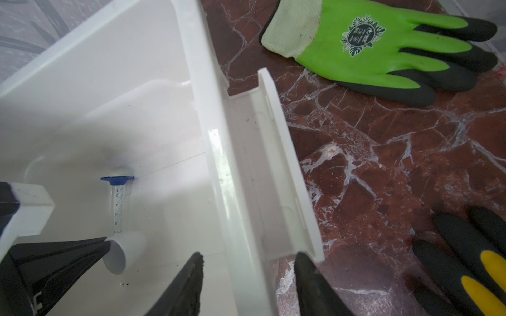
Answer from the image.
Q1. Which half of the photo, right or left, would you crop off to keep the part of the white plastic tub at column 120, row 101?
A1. right

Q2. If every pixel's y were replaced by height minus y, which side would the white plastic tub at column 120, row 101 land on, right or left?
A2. left

